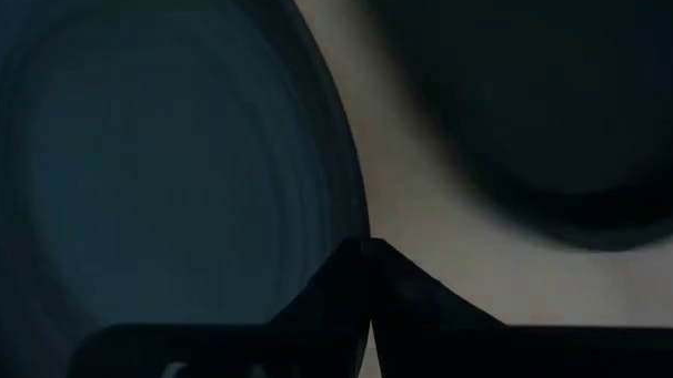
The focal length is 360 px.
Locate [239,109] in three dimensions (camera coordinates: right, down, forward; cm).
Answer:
(-4.2, -3.5, 15.7)

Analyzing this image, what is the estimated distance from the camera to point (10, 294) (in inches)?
7.67

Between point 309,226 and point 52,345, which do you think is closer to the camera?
point 309,226

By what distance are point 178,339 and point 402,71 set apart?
143mm

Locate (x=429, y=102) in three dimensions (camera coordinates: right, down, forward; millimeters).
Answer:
(40, -37, 155)

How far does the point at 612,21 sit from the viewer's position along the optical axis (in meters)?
0.14

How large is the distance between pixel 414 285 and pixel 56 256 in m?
0.20

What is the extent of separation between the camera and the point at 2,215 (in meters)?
0.19

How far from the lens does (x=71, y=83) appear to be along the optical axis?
171mm

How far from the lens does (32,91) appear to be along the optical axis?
0.18 metres

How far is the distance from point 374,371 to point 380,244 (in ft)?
0.37

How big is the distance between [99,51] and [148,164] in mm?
56

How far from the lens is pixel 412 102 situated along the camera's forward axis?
15.7 centimetres

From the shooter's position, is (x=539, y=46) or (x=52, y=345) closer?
(x=539, y=46)

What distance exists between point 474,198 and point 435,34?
2.85 inches

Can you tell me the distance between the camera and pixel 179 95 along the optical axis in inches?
6.35

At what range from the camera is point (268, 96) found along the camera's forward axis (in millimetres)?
153

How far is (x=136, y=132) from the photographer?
0.17 meters

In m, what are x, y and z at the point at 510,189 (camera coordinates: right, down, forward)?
(0.076, 0.000, 0.156)

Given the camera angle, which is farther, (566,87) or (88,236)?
(88,236)

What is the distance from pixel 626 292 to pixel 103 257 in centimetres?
25.3
